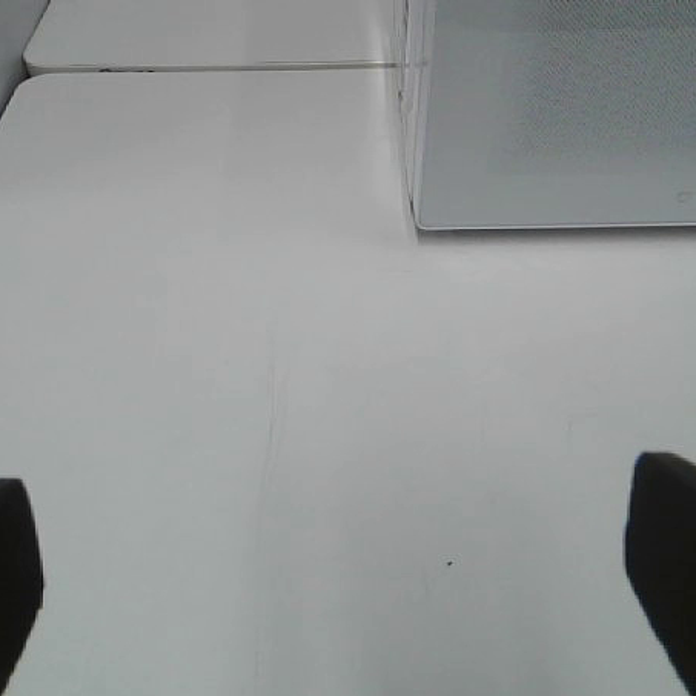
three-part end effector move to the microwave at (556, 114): right: 0.13 meters, up: 0.04 meters, forward: 0.35 meters
